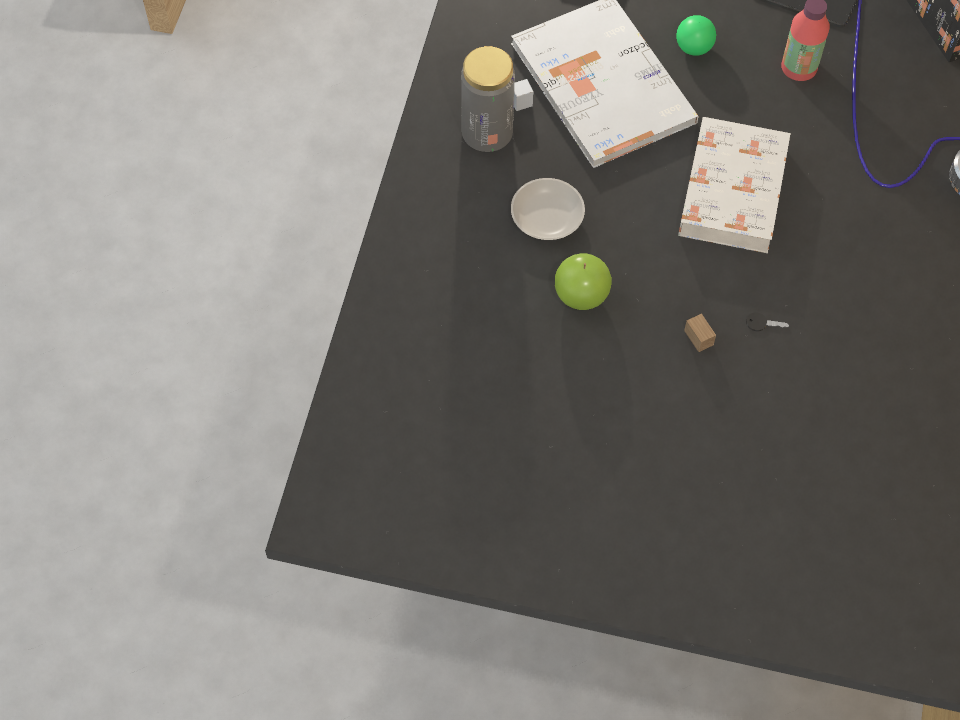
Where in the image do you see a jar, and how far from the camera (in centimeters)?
(487, 99), 222.1 centimeters

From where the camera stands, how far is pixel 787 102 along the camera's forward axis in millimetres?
2376

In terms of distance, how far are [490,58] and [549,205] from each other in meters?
0.216

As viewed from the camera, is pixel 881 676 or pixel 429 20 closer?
pixel 881 676

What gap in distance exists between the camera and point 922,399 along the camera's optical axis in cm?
215.3

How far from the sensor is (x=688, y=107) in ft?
7.707

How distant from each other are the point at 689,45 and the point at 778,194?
0.274 meters

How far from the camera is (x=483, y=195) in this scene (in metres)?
2.299

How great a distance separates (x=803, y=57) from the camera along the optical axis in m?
2.349

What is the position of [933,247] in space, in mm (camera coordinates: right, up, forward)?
(614, 152, 2262)

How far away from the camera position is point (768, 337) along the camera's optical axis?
2195 mm

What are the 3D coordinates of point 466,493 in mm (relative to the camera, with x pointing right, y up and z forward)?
(-17, -167, 2087)

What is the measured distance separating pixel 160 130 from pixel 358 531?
1.424 m

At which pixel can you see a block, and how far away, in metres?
[523,95], 2.340 metres

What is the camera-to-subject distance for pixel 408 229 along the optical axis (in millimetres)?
2272

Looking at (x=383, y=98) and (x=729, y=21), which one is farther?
(x=383, y=98)

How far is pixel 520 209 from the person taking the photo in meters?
2.278

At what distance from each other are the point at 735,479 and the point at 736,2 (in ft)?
2.530

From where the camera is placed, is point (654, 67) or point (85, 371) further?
point (85, 371)
